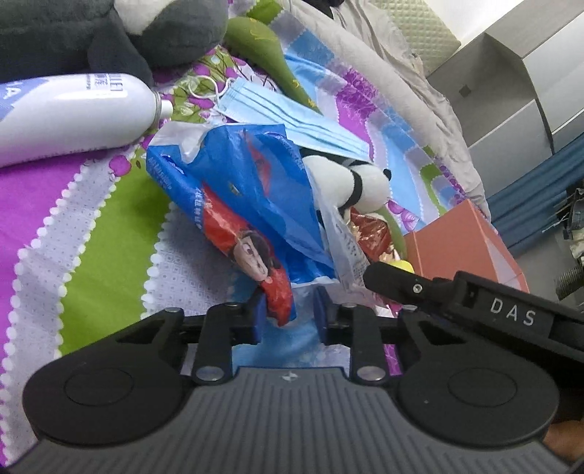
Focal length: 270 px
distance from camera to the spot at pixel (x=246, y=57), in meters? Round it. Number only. 0.34
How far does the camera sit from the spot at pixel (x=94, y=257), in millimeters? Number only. 135
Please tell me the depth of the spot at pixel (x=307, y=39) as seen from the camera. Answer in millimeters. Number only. 422
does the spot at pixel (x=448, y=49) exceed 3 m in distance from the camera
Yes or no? no
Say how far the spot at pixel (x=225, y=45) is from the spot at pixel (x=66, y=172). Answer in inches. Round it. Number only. 12
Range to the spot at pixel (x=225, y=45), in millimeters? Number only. 333
